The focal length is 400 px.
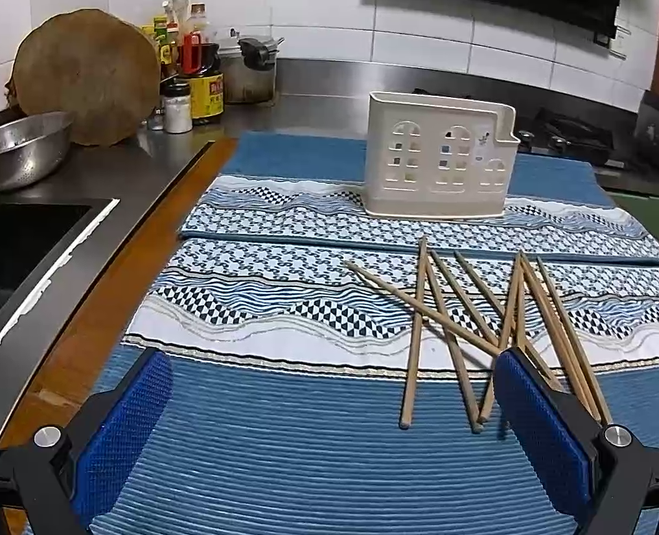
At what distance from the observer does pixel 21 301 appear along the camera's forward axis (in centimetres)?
33.4

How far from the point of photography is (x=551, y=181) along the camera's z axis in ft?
2.01

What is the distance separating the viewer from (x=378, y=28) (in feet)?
3.59

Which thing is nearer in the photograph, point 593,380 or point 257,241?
point 593,380

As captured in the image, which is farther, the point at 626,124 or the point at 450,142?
the point at 626,124

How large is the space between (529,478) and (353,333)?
0.590 ft

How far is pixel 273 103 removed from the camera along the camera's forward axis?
1.06 m

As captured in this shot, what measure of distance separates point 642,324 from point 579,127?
929mm

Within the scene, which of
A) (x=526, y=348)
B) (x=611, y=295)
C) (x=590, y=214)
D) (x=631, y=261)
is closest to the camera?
(x=526, y=348)

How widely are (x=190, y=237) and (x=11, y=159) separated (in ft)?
1.38

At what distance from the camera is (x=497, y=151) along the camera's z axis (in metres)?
0.45

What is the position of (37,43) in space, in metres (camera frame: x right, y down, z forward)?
(-0.631, -0.463, 0.582)

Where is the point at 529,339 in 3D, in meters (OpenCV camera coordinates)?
(0.179, 0.067, 0.324)

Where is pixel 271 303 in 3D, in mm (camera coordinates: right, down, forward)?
(-51, 32, 352)

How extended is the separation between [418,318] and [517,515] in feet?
0.61

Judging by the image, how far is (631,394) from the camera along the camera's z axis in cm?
26.0

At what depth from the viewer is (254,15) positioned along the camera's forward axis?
106.5cm

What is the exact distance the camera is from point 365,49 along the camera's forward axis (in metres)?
1.14

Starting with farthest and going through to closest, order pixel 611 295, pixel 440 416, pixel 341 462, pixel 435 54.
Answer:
1. pixel 435 54
2. pixel 611 295
3. pixel 440 416
4. pixel 341 462

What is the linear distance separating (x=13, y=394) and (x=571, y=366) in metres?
0.47

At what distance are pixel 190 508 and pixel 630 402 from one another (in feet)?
1.12

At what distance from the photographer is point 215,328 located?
32.0 centimetres

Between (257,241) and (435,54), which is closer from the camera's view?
(257,241)
